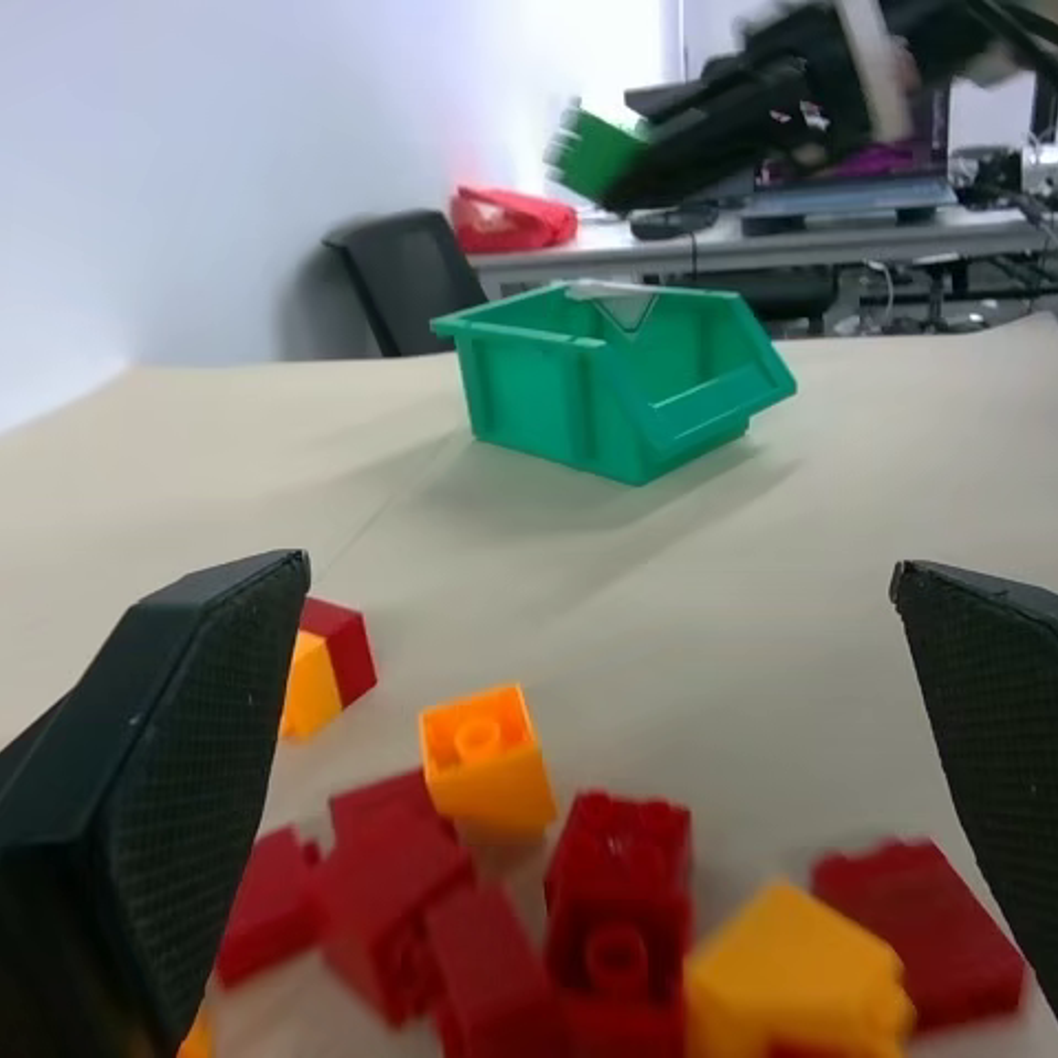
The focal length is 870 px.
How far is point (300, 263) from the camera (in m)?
0.993
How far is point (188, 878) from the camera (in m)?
0.068
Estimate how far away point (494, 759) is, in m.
0.232
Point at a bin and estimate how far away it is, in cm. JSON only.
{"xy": [613, 380], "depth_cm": 43.8}
